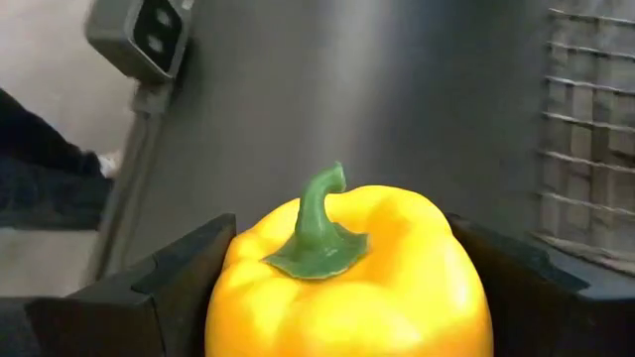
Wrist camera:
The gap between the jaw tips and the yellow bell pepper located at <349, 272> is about 32mm.
